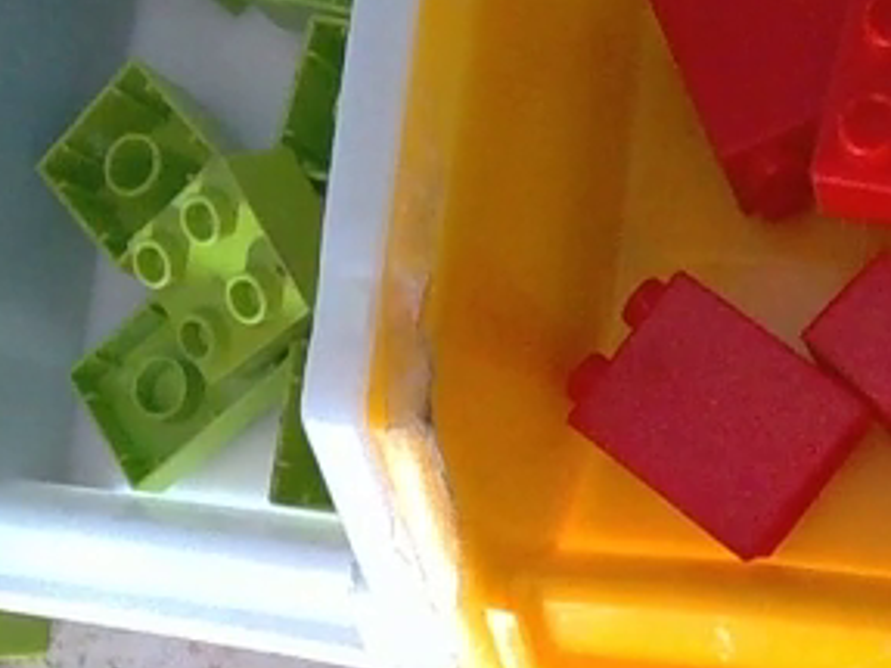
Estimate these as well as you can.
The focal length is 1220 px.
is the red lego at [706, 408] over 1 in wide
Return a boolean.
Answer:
True
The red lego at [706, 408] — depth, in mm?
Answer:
197
